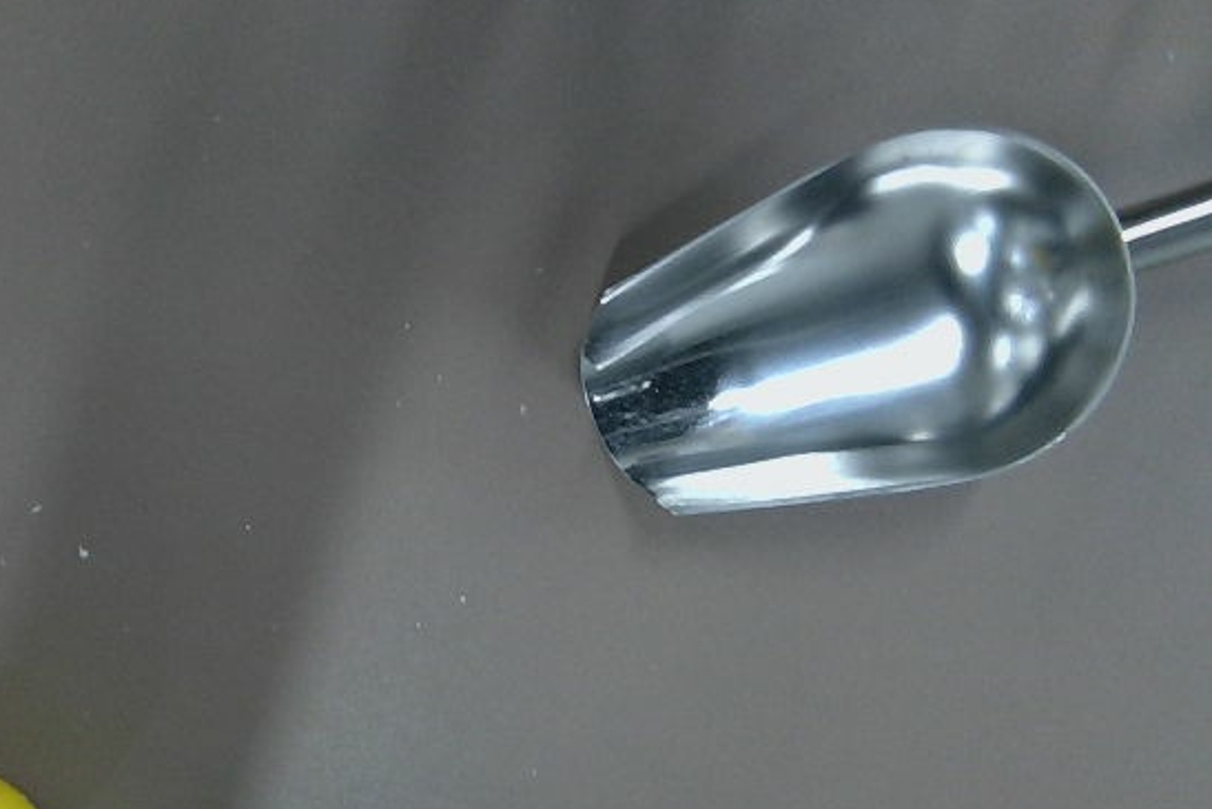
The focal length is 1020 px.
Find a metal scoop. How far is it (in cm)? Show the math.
Location: (907, 322)
Edge pixels: (584, 355), (1133, 282)
Size in the image = sqrt((1133 - 584)**2 + (355 - 282)**2) = 554 px
Real size ~ 15.1 cm
Depth = focal length * real size / size in the image = 1020 * 15.1 / 554 = 27.8 cm
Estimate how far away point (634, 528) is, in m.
0.32
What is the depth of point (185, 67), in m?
0.31
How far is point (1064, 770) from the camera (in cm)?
33.5
